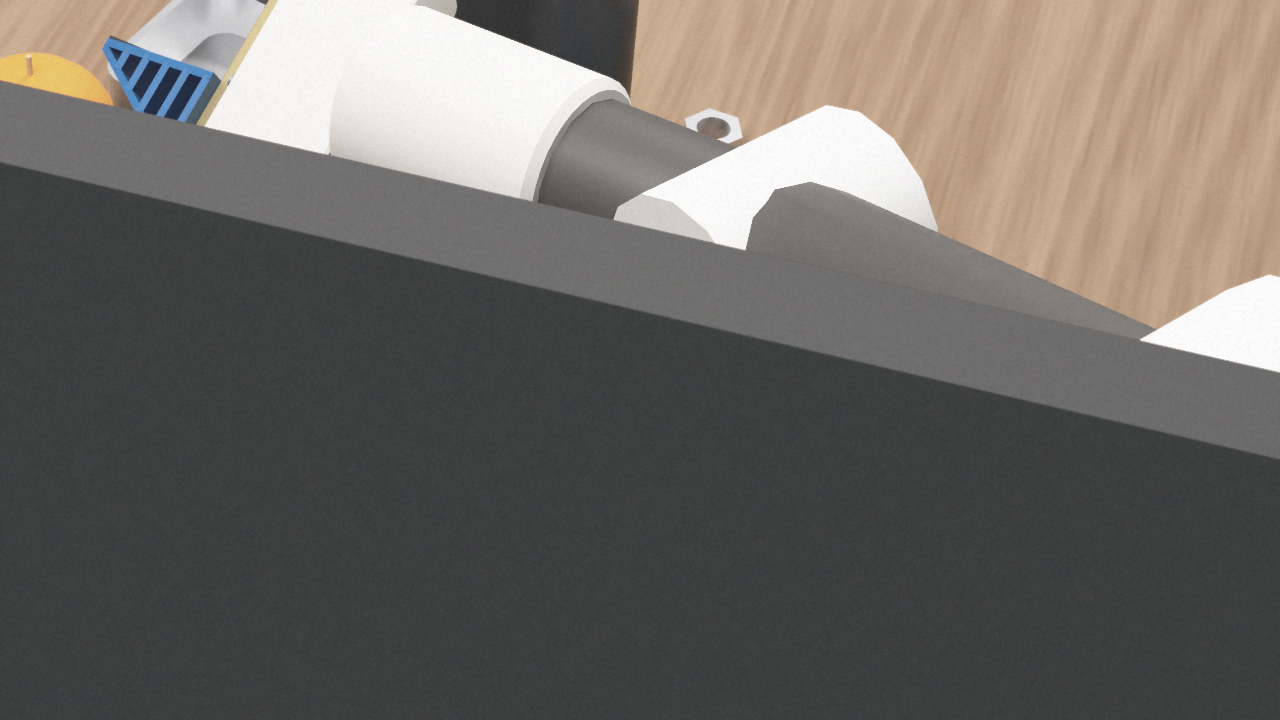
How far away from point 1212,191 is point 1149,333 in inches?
29.46

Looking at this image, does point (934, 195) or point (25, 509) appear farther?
point (934, 195)

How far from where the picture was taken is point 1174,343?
0.67 m

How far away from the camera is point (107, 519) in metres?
0.54

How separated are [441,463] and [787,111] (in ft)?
3.14

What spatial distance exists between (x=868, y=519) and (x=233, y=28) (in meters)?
1.01

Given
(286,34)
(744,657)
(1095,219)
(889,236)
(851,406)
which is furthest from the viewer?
(1095,219)

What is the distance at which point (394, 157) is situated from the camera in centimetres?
94.1

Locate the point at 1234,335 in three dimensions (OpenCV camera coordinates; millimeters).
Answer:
(133, -5, 667)

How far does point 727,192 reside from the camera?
0.88 m

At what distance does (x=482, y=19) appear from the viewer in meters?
1.09

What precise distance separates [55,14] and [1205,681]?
1064 millimetres

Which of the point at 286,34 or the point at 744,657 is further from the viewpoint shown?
the point at 286,34

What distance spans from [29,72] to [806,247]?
582 mm

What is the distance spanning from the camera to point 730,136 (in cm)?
141.4

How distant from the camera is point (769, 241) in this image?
860 millimetres

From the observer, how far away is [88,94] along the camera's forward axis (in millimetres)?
1326

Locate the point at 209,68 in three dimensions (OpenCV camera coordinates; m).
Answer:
(-0.208, -0.141, 1.439)

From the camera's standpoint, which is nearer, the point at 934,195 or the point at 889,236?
the point at 889,236

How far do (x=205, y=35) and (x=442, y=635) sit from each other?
0.95 m

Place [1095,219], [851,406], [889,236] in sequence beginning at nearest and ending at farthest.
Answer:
[851,406], [889,236], [1095,219]

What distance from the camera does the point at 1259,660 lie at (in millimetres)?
491

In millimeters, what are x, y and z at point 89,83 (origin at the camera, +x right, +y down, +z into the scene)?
(-246, -123, 1331)
